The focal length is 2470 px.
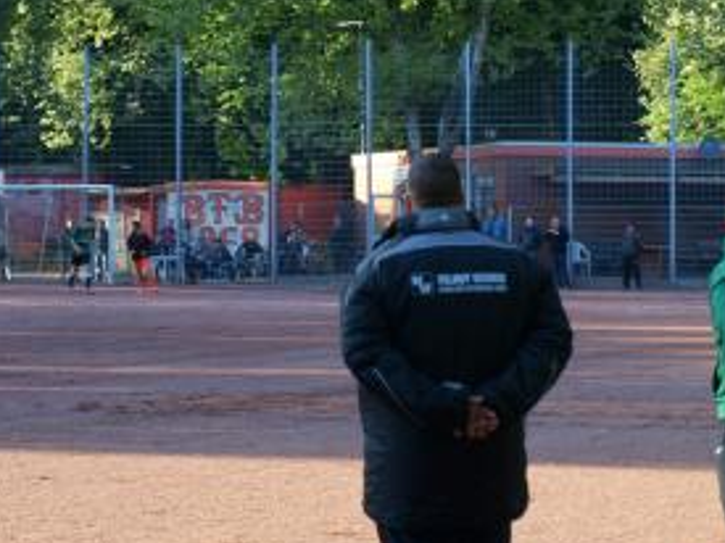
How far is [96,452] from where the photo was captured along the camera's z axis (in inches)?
715

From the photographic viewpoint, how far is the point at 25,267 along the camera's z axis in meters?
62.8

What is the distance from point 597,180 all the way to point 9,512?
47.6 m

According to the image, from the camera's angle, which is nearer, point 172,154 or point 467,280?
point 467,280

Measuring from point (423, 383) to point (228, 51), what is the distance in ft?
203

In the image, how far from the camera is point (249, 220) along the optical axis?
2493 inches

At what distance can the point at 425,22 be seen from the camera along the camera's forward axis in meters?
70.6

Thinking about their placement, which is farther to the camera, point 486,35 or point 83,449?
point 486,35

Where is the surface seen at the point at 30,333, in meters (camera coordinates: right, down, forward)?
(-4.96, 0.92, 36.65)

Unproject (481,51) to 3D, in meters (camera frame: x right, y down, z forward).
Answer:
(3.21, -5.98, 67.42)

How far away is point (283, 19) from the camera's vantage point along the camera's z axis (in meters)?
70.0

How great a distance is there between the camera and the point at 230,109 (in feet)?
213

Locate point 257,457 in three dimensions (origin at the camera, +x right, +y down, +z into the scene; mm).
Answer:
(-763, 1347, 17833)

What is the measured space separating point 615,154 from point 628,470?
44.7 metres

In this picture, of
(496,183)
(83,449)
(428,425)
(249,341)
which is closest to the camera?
(428,425)

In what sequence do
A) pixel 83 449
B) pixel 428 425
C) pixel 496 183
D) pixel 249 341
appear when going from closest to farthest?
1. pixel 428 425
2. pixel 83 449
3. pixel 249 341
4. pixel 496 183

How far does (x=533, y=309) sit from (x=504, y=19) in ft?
201

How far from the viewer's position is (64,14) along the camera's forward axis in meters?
79.4

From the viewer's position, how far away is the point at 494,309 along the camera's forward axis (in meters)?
7.62

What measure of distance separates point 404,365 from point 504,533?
0.72 meters

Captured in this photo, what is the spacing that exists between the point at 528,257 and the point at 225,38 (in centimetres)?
6271

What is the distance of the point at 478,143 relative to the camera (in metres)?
62.7

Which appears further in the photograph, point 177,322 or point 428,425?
point 177,322
